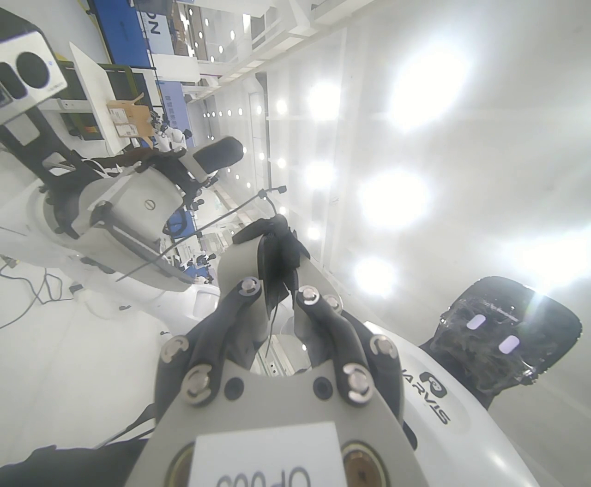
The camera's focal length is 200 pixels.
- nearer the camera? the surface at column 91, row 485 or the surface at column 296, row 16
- The surface at column 91, row 485 is closest.
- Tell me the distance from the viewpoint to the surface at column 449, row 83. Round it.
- It's roughly 2.5m from the lens.
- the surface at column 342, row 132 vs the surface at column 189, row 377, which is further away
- It would be the surface at column 342, row 132.
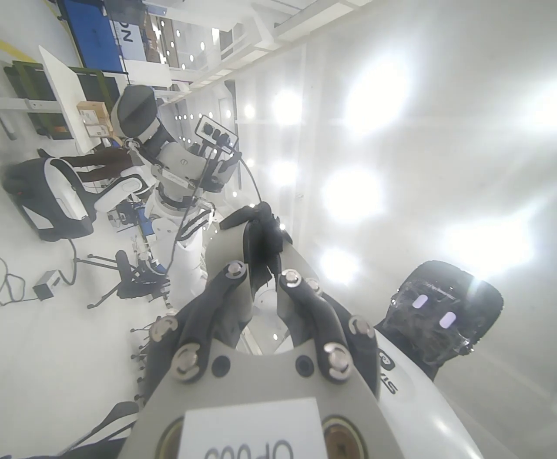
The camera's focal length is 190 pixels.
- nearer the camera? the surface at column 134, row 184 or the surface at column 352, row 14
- The surface at column 134, row 184 is closest.
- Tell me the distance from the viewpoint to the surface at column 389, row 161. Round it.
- It's roughly 3.0m from the lens.
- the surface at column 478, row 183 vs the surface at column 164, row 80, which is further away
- It would be the surface at column 164, row 80.
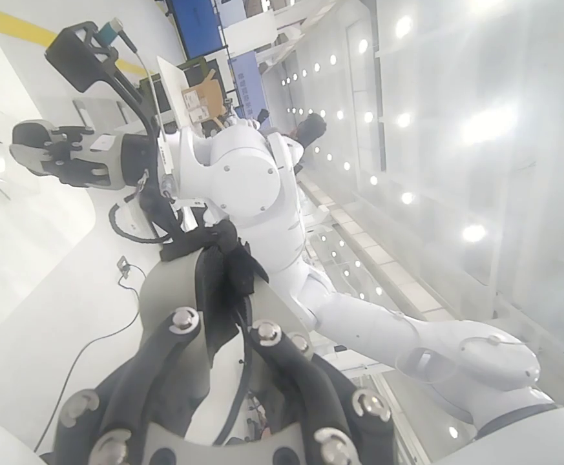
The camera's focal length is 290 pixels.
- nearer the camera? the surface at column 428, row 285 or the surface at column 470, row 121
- The surface at column 470, row 121 is closest.
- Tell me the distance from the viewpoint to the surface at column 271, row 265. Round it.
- It's roughly 0.4m from the lens.
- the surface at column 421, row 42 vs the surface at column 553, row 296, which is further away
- It would be the surface at column 421, row 42.
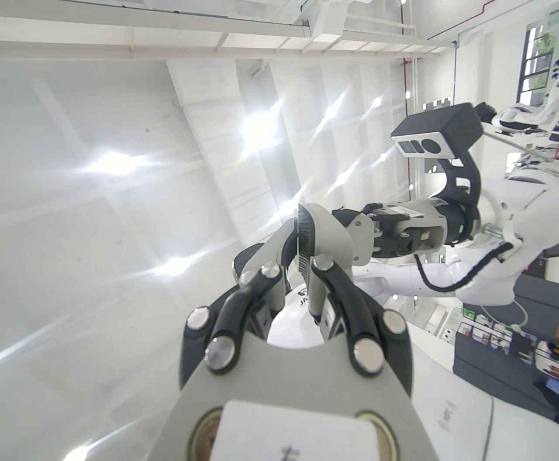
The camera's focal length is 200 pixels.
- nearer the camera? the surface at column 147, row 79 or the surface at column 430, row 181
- The surface at column 147, row 79 is closest.
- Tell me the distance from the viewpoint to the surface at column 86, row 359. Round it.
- It's roughly 2.6m from the lens.
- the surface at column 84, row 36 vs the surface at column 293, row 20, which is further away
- It would be the surface at column 293, row 20.
